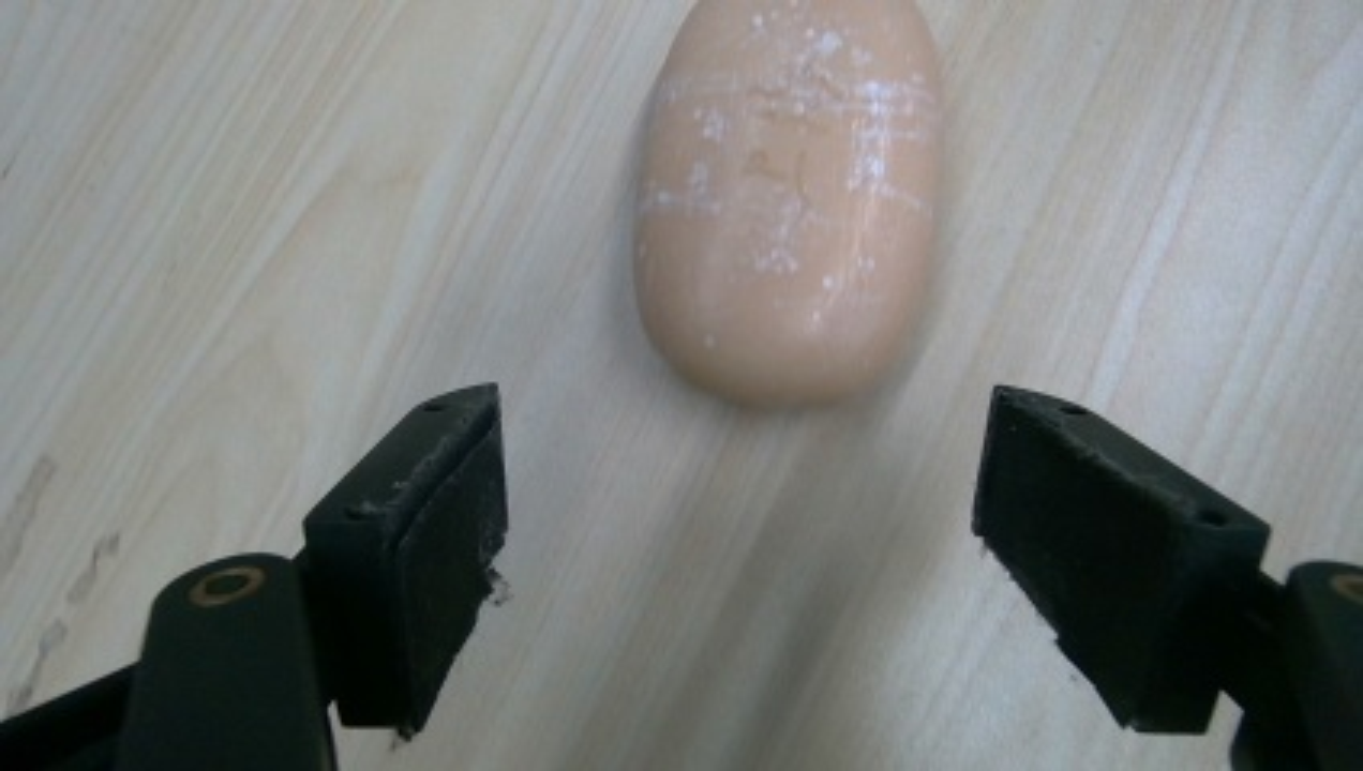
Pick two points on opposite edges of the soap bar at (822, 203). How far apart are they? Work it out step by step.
Physical size ≈ 5.6 cm
Edge pixels: (638, 203), (937, 203)
Size in pixels = 937 - 638 = 299 px
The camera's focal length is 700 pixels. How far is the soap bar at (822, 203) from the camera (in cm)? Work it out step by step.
Depth = focal length · physical size / size in pixels = 700 · 5.6 / 299 = 13.1 cm
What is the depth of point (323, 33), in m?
0.175
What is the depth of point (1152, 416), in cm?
13.9
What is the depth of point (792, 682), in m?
0.141
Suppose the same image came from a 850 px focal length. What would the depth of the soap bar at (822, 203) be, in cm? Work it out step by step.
Depth = focal length · physical size / size in pixels = 850 · 5.6 / 299 = 15.9 cm
